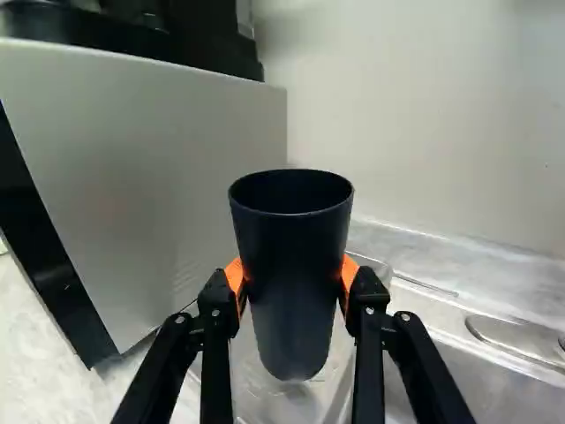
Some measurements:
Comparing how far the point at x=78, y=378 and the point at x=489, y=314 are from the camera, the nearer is the point at x=78, y=378.
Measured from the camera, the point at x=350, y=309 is 0.130 meters away.
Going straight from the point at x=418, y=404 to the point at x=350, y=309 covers 0.050 meters.
